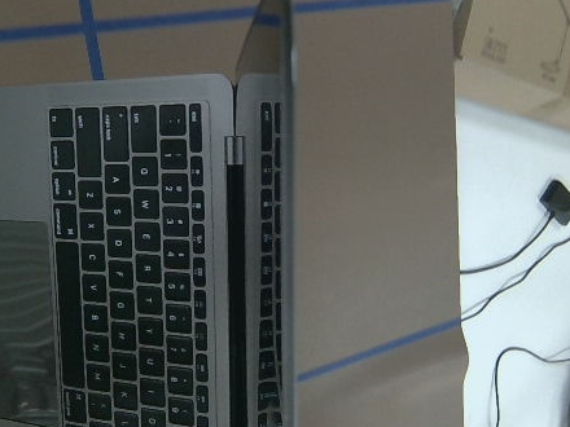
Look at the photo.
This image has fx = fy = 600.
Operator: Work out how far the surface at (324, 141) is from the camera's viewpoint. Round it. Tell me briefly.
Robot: Estimated at 0.61 metres.
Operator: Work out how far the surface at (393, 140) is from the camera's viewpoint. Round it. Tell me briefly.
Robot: Estimated at 0.65 metres.
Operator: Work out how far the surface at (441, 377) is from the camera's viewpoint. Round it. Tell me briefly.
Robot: Estimated at 0.75 metres.
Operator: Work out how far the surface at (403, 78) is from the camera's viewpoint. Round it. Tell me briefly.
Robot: Estimated at 0.64 metres.
